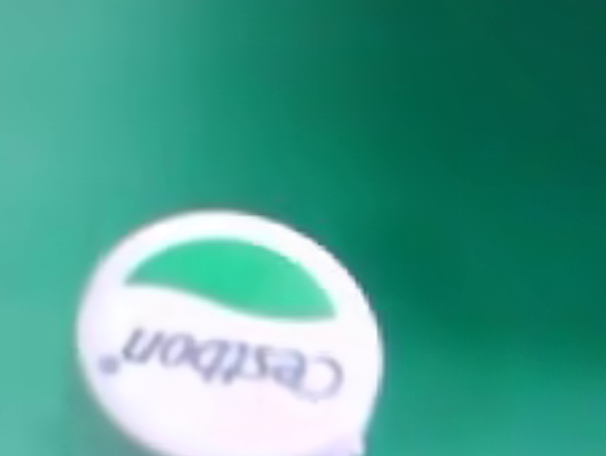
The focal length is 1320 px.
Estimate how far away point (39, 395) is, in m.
0.339
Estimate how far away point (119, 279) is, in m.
0.129
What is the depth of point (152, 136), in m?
0.390
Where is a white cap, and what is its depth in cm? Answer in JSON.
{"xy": [227, 344], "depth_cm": 12.6}
